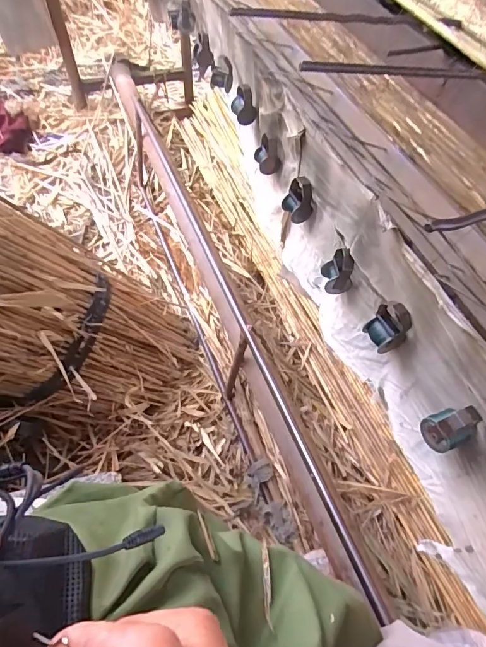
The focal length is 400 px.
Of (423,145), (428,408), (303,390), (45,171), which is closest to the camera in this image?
(428,408)

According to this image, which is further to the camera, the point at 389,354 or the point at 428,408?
the point at 389,354

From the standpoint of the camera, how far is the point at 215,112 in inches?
68.95

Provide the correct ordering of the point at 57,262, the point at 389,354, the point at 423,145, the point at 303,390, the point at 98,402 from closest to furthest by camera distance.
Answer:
the point at 389,354 < the point at 423,145 < the point at 57,262 < the point at 98,402 < the point at 303,390

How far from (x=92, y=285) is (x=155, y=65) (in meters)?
1.664

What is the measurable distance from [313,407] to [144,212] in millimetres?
878

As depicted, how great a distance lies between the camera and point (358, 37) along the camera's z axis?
822 mm

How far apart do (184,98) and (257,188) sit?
869 millimetres

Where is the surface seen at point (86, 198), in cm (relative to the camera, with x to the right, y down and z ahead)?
(-55.5, -44.1, 140.6)

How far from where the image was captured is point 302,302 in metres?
1.221

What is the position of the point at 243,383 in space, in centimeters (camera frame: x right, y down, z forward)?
(0.1, 15.8, 104.3)

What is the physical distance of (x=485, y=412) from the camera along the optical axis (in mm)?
481

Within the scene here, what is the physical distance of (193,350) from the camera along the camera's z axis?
3.739 ft

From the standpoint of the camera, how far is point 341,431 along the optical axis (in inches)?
39.33

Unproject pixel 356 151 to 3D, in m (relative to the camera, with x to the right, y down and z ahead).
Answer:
(0.164, -0.250, 0.575)

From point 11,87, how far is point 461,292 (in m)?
1.933

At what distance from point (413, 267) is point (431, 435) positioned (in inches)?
8.82

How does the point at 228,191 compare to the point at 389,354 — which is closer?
the point at 389,354

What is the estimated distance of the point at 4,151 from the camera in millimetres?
1487

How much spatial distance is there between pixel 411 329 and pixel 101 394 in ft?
2.191

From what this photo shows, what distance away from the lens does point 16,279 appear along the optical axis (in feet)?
2.432

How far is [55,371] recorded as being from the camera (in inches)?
31.64

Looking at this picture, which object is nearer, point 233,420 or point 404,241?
point 404,241
